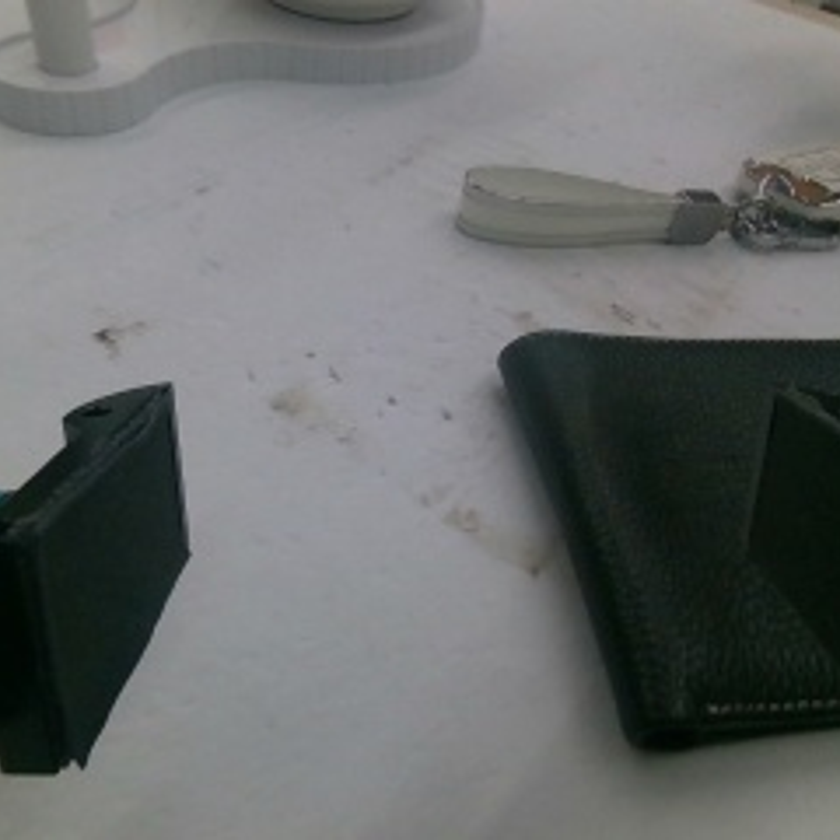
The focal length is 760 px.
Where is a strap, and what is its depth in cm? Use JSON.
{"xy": [540, 208], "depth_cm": 23.7}
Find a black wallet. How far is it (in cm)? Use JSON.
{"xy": [642, 411], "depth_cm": 17.8}
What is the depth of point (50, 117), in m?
0.256
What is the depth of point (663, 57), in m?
0.391
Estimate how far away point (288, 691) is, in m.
0.137
